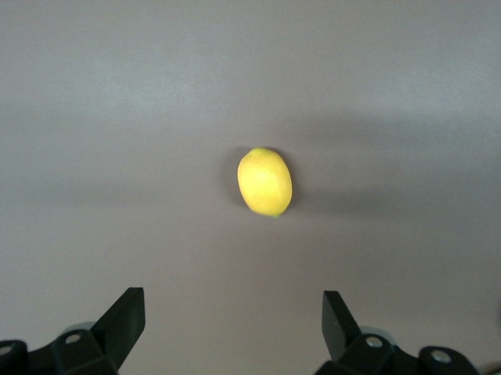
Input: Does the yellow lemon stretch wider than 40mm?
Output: Yes.
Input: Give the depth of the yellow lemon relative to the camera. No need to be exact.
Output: 339mm.
